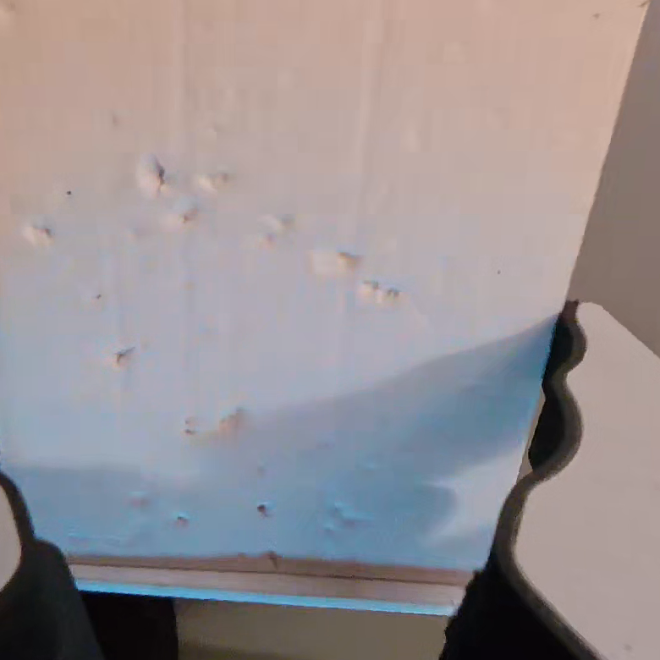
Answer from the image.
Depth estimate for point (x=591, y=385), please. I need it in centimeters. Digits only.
10

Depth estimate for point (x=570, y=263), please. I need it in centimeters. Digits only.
12

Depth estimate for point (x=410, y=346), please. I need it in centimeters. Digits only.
13

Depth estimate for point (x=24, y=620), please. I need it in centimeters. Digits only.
7

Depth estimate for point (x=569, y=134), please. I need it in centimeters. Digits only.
11

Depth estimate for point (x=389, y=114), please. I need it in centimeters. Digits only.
11

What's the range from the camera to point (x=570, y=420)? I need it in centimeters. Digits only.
10

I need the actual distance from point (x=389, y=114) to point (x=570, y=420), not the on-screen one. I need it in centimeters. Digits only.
5

